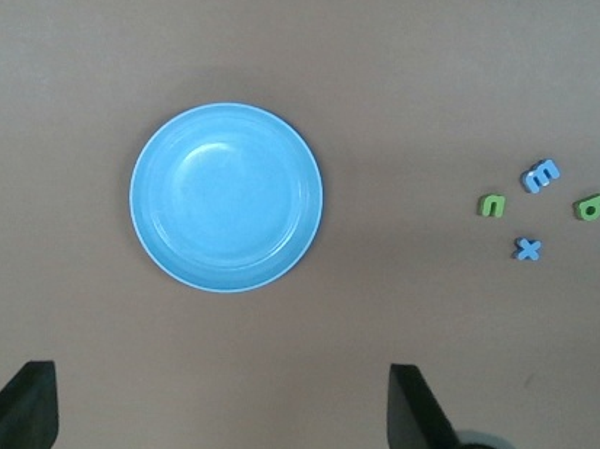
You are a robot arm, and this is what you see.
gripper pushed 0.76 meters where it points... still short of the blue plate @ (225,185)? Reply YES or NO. NO
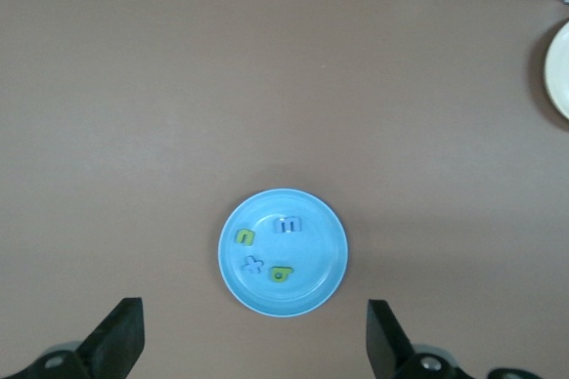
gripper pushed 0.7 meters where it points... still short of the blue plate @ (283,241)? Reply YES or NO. NO
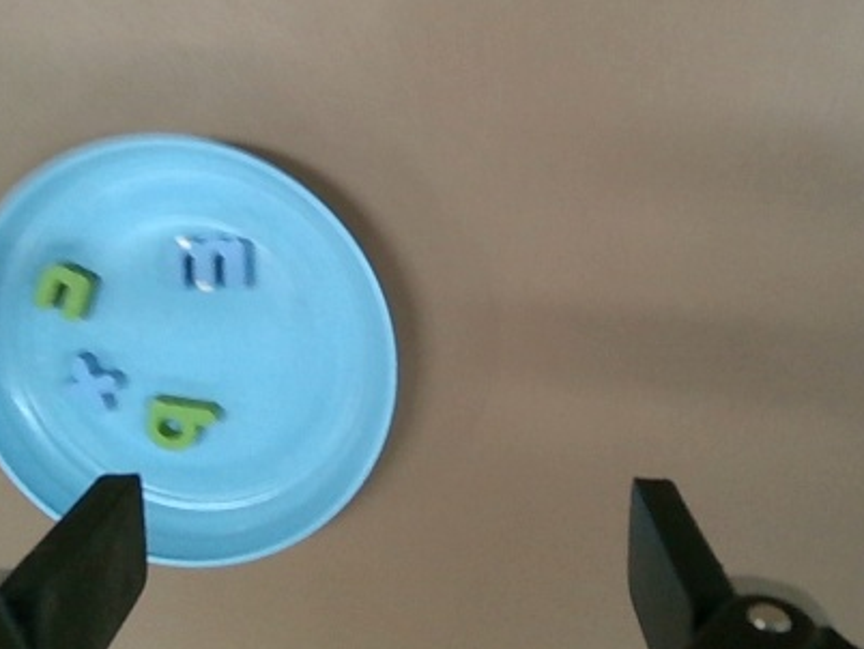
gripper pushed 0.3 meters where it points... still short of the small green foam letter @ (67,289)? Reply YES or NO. NO
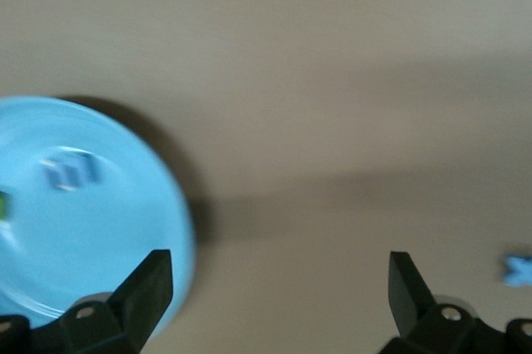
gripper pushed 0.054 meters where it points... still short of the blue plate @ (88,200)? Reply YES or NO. YES
